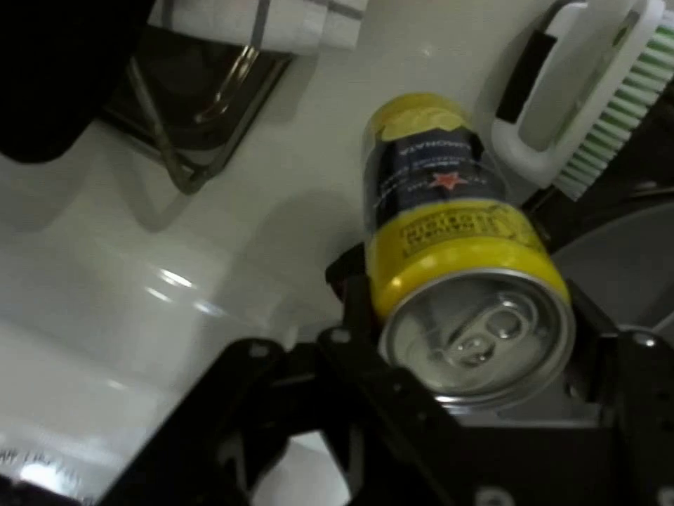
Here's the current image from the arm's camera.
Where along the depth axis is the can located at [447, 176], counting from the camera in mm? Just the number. 162
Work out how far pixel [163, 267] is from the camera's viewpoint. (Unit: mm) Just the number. 375
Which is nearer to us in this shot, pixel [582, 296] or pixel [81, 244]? pixel [582, 296]
